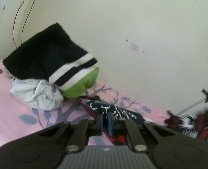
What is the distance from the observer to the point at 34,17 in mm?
353

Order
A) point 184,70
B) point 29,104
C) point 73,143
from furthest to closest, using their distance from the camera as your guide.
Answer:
point 184,70
point 29,104
point 73,143

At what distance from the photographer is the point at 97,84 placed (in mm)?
420

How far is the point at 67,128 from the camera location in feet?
0.266

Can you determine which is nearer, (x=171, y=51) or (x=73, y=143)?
(x=73, y=143)

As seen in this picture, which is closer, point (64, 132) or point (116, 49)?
point (64, 132)

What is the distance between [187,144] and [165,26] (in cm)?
35.1

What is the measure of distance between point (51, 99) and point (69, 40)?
15.8 cm

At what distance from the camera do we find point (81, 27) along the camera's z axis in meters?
0.337

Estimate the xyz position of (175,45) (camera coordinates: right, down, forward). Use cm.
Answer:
(23.4, -12.9, 30.6)

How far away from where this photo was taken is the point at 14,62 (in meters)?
0.213

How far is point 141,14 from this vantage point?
0.940 feet

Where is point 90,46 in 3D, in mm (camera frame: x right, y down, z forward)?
(-44, -125, 357)

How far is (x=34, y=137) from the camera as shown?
0.063 meters

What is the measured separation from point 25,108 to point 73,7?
0.336m

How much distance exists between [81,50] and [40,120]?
0.197 m

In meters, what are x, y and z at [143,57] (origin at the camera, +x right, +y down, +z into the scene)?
(0.125, -0.086, 0.344)

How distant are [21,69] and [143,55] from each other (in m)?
0.353

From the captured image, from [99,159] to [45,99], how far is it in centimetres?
24.5

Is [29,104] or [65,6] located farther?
[65,6]

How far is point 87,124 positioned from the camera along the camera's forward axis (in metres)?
0.087

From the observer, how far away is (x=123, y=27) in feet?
1.027

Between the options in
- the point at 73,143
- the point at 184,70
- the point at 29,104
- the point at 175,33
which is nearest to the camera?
the point at 73,143
